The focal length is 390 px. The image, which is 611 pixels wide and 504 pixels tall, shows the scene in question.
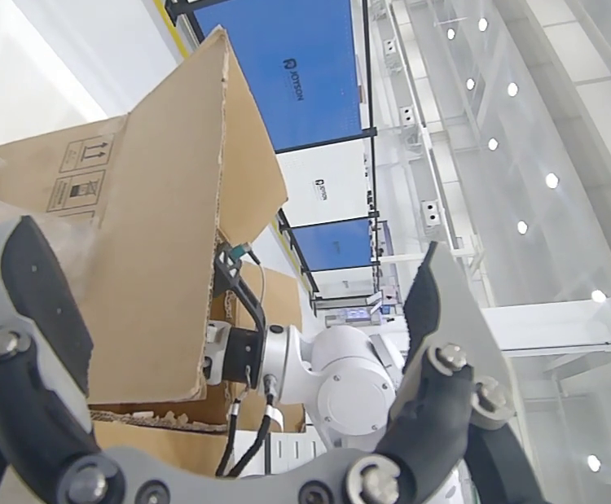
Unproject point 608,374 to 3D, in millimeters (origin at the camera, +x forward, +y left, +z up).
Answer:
(5707, -3965, -1625)

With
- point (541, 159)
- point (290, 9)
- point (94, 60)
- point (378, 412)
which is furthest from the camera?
point (541, 159)

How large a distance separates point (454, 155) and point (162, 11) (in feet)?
19.775

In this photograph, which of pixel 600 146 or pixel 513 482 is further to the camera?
pixel 600 146

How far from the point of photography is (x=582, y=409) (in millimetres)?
6080

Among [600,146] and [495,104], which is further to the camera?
[495,104]

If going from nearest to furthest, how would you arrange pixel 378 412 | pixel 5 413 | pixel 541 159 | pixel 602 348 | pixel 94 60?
pixel 5 413
pixel 378 412
pixel 94 60
pixel 602 348
pixel 541 159

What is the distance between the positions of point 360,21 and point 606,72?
172.52 inches

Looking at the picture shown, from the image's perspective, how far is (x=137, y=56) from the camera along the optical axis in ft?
5.697

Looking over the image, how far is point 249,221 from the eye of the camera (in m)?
0.521

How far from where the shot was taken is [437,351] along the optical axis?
0.295 feet

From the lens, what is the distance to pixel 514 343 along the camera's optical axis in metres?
5.344

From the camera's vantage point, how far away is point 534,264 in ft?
21.022

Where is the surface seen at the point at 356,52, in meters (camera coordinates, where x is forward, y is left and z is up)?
(2.490, -0.328, 1.273)

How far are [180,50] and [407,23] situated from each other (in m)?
6.293

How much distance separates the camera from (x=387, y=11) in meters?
6.860

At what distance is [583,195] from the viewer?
5.534 metres

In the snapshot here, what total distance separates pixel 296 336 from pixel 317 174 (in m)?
3.205

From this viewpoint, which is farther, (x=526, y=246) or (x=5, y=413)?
(x=526, y=246)

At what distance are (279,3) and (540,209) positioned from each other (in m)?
5.343

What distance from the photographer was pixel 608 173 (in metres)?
5.264

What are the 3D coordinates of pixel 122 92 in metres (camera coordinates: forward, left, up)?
(1.603, 0.815, 0.723)

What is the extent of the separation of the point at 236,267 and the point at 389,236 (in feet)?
21.590
